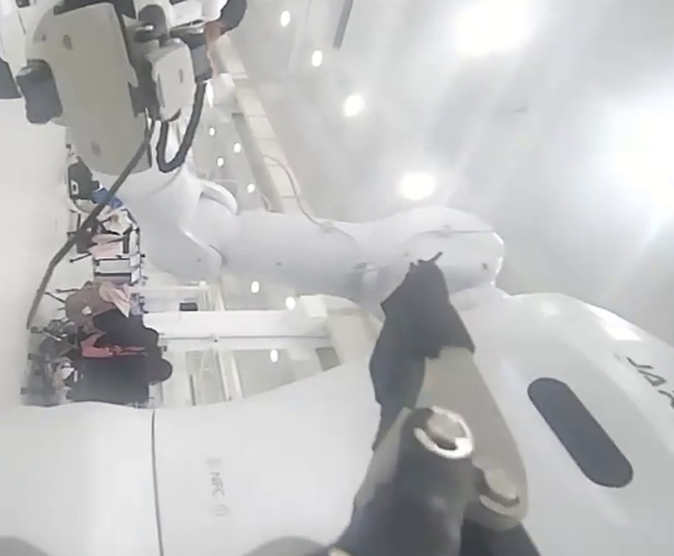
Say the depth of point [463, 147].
Approximately 5.1 m.
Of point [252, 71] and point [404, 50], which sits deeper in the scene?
My answer is point [252, 71].
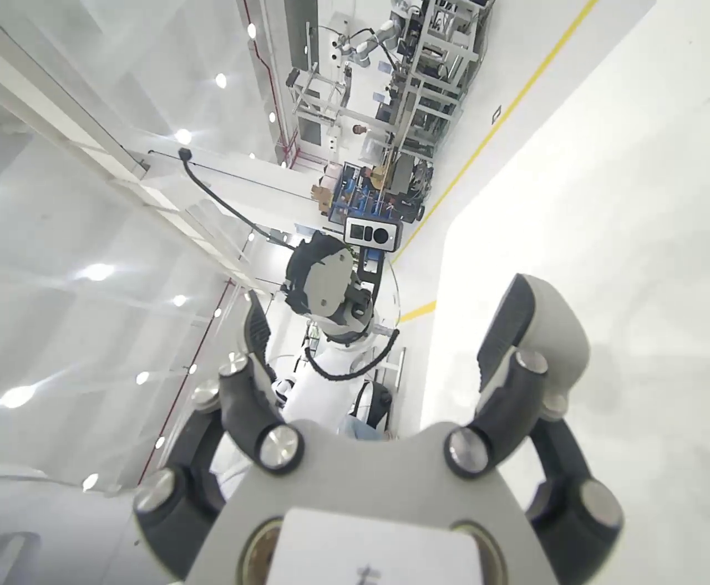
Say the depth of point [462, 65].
Approximately 3.1 m.
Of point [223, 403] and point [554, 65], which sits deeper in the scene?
My answer is point [554, 65].
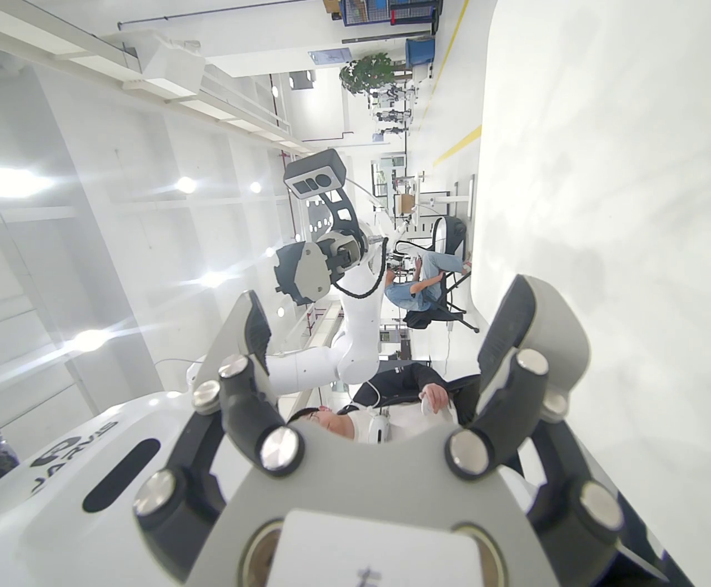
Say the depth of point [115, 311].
Approximately 3.7 m.
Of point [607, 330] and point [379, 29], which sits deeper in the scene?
My answer is point [379, 29].
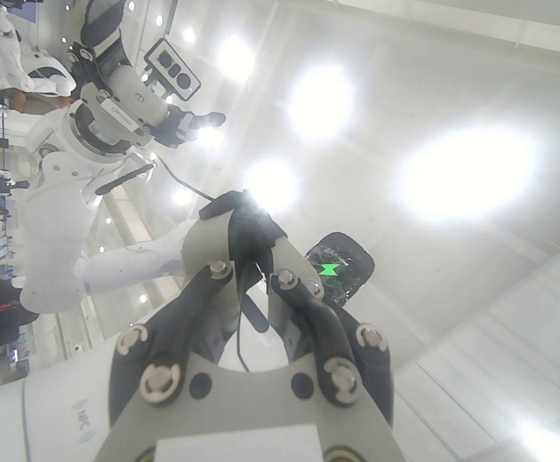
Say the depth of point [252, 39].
Approximately 4.3 m.
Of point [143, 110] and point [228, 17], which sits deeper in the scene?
My answer is point [228, 17].
